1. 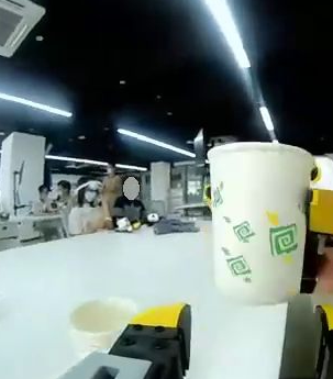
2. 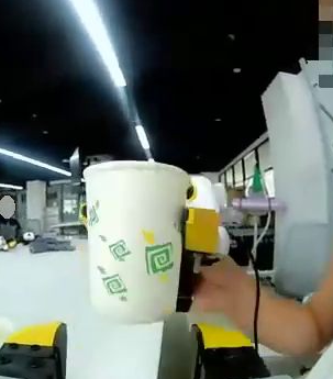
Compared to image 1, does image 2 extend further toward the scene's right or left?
Right.

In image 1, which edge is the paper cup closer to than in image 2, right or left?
Right.

